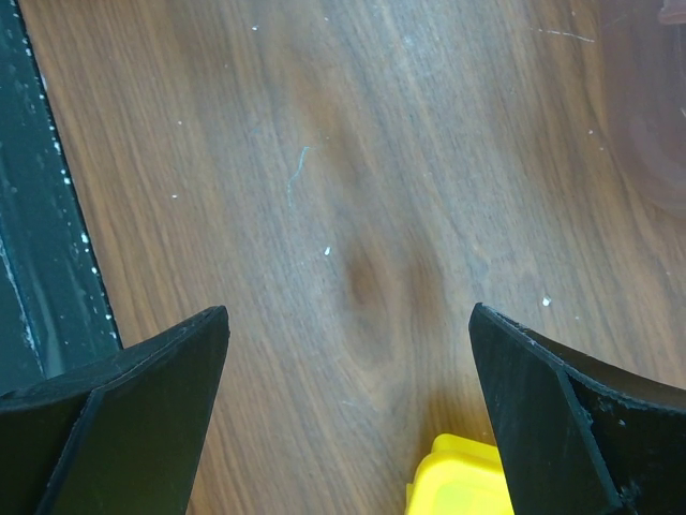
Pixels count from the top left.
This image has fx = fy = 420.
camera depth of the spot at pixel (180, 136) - 28 centimeters
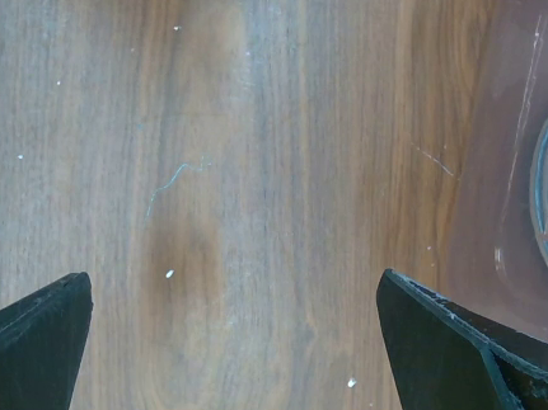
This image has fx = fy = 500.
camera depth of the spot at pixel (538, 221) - 35 centimeters
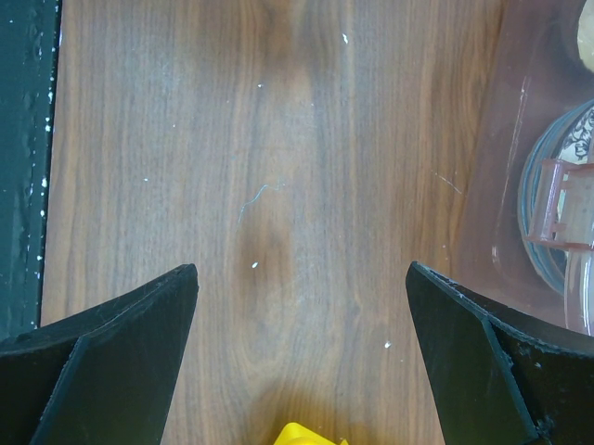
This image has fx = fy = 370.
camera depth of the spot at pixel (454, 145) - 34 centimeters
